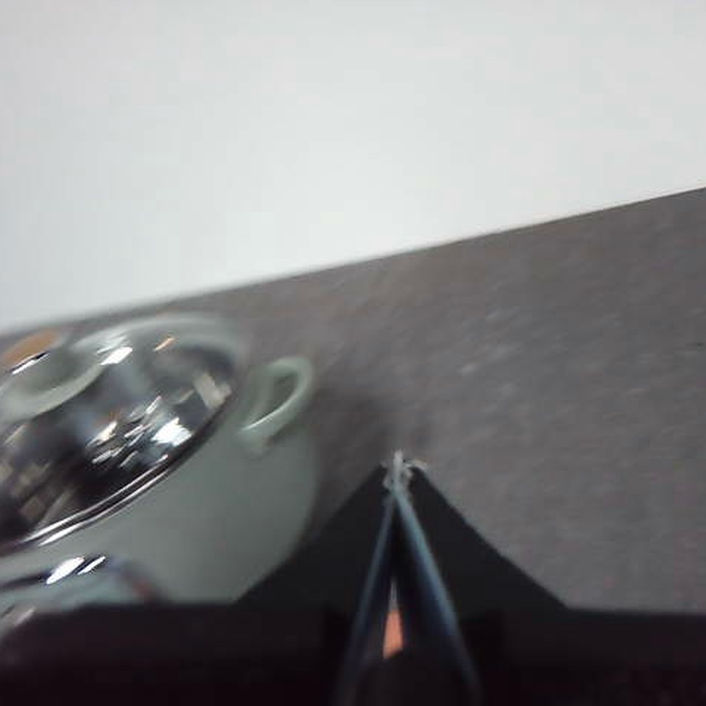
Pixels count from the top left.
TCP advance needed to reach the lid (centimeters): 34.2
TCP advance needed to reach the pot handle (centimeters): 23.9
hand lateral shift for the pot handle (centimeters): left: 8.2
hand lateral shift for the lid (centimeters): left: 23.9
